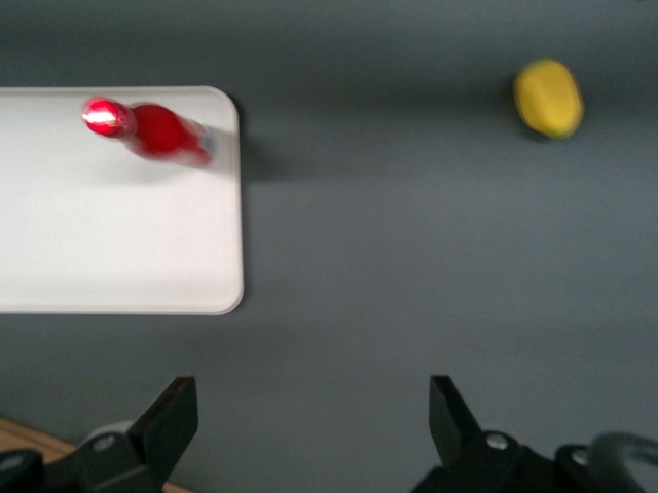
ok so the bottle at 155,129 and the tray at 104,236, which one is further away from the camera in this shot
The tray is deeper.
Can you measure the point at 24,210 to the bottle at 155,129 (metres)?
It's about 0.27 metres.
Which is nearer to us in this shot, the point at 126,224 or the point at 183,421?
The point at 183,421 sits closer.
